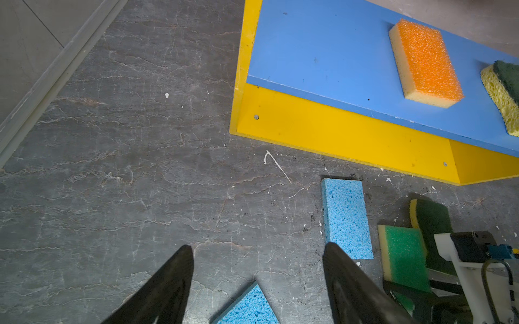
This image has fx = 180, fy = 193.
> Which way should the end effector shift to line up with the yellow bottom board at 296,123, left or right?
right
> How far left/right, up/down and in/out from the fingertips is the blue board at 323,57? [inches] Count right and down and forward as positive.
+3.3, -3.4, +7.6
> Side of the thick yellow foam sponge at 429,81 with respect to the end effector: left or right?
right
> Vertical misalignment, gripper frame, to the thick yellow foam sponge at 429,81: how much and which way? [inches] Positive means down.
-2.4
> What's the remaining forward stroke to the thick yellow foam sponge at 429,81? [inches]
6.9
> would 20 inches of forward travel leave the gripper short of the yellow bottom board at 296,123
Answer yes or no.
No
